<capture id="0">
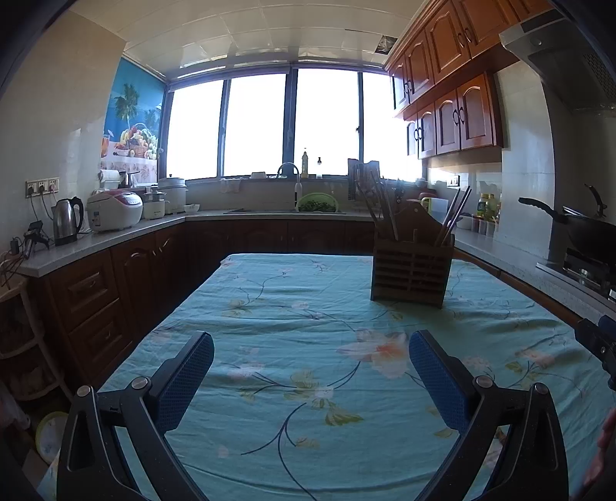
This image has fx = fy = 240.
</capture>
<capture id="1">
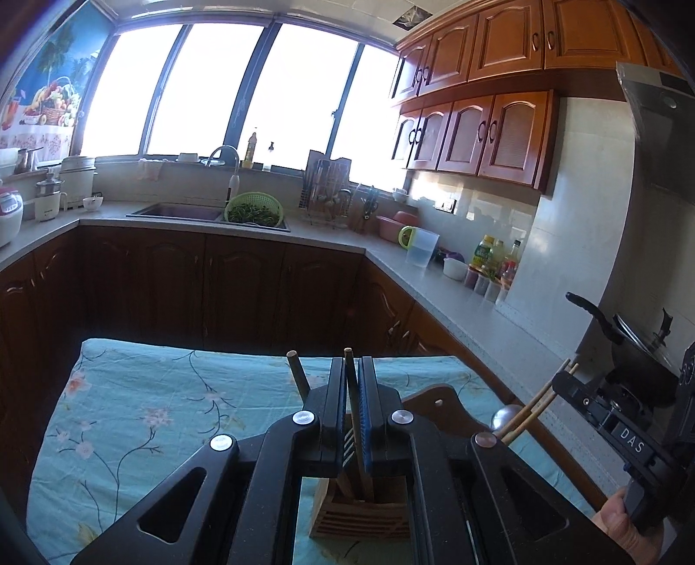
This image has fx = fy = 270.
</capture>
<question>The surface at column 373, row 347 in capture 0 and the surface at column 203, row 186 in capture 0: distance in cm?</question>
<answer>191.6</answer>
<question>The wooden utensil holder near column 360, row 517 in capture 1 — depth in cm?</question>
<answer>15.7</answer>
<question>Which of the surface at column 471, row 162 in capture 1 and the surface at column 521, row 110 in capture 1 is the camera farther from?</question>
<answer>surface at column 471, row 162 in capture 1</answer>
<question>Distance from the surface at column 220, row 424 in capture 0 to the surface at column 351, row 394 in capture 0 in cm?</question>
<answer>12.0</answer>
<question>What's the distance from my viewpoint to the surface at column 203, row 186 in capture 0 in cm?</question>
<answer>177.6</answer>
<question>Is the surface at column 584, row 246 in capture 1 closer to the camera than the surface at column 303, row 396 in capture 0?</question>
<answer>No</answer>
